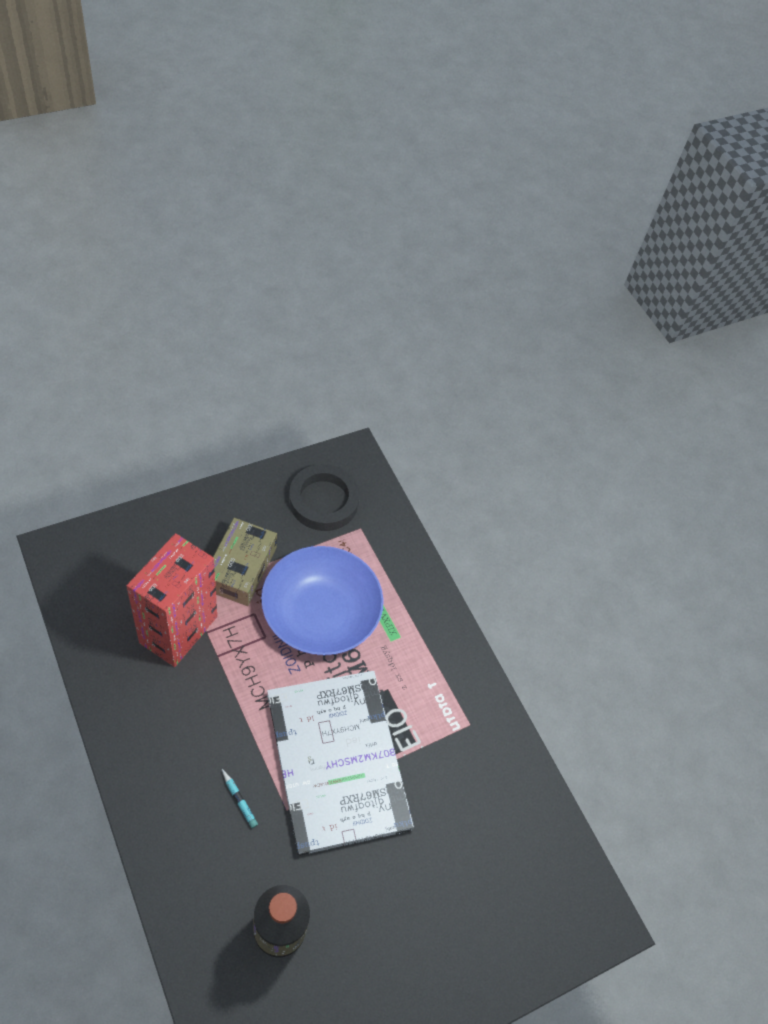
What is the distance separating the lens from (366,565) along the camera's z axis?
1459 mm

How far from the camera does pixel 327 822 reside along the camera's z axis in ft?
4.193

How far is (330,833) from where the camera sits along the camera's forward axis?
4.170ft

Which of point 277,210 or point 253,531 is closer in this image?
point 253,531

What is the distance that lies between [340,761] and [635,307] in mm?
1883

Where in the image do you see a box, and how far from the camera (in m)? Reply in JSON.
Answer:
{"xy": [174, 599], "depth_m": 1.249}

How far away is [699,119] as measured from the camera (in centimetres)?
329.4

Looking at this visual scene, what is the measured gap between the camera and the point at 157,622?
1287 mm

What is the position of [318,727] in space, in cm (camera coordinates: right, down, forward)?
(-8.9, 29.4, 134.5)

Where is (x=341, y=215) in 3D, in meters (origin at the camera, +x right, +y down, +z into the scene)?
(-0.123, -0.855, 2.845)

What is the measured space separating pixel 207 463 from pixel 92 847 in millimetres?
898

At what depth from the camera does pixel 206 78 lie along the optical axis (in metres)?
3.110

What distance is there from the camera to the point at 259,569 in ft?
4.706

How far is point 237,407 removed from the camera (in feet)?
7.984

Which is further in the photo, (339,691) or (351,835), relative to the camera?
(339,691)

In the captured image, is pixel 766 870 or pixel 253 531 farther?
pixel 766 870

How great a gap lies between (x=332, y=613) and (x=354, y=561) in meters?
0.084

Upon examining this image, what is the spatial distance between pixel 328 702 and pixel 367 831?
183 millimetres
